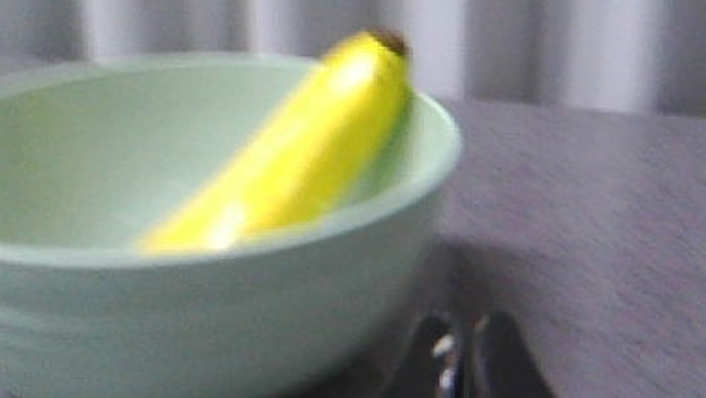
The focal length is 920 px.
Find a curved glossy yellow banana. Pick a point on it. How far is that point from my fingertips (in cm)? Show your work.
Where the fingertips would meet: at (472, 376), depth ≈ 11.7 cm
Curved glossy yellow banana: at (295, 153), depth ≈ 36.0 cm
Forward = object depth − fingertip depth = 36.0 − 11.7 = 24.3 cm
Right of the fingertips ≈ -6.8 cm
Down from the fingertips ≈ -2.1 cm
Total distance = √(forward² + right² + down²) = √(24.3² + (-6.8)² + (-2.1)²) = 25.3 cm
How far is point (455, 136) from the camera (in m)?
0.34
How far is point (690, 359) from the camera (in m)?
0.37
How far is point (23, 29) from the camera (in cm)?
76.7
